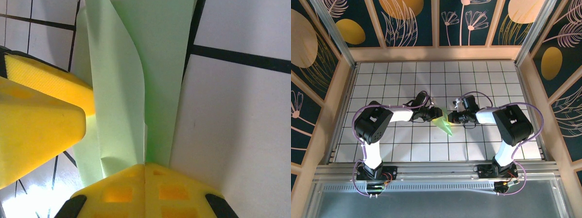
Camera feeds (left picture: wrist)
**Question:** Along the approach direction, how far must the gripper still advance to reach the sheet at column 125, row 82?
A: 4.5cm
B: 1.5cm
C: 0.9cm
D: 2.6cm
**Answer:** D

**Question:** Before grasping the sheet at column 125, row 82, what lateral and vertical alignment move is needed?
A: left by 1.0cm, then up by 3.8cm
B: left by 1.0cm, then down by 3.8cm
**Answer:** A

